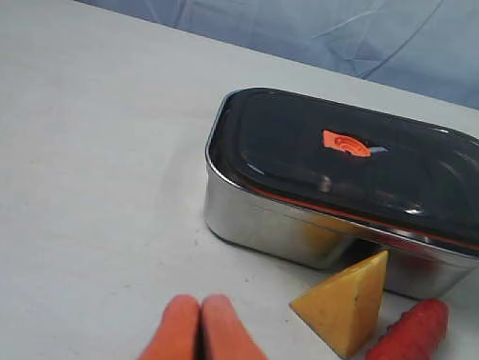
Planning a pinch grasp on the yellow cheese at [340, 309]: how wide is it? -> 60 millimetres or so.
What's the camera depth reading for the dark lid? -> Its depth is about 325 millimetres.
What's the range from the camera to the yellow cheese at [340, 309]? -> It's 293 millimetres away.
